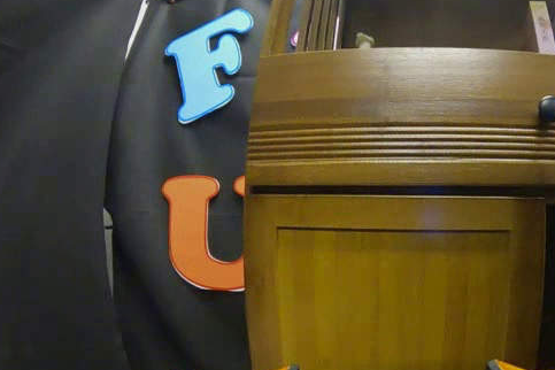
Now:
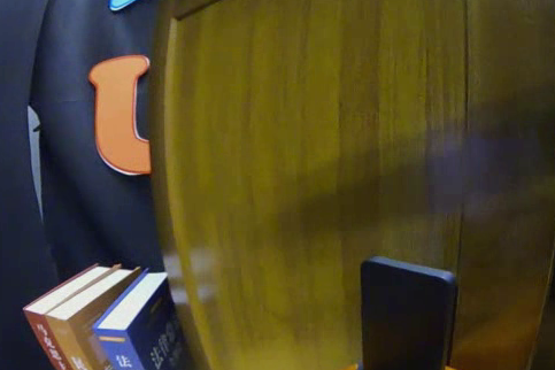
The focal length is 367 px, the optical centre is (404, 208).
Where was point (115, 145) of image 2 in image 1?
[190, 261]
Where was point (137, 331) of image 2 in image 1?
out of view
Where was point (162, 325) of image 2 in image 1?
out of view
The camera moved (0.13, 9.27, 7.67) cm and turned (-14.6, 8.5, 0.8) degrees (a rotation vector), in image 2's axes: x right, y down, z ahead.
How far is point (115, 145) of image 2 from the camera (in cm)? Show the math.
Match in image 1: (190, 261)
Lens distortion: too large to triangulate
Depth ≈ 53.1 cm
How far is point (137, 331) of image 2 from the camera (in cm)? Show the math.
Match in image 1: out of view, so can't triangulate
Depth ≈ 26.2 cm
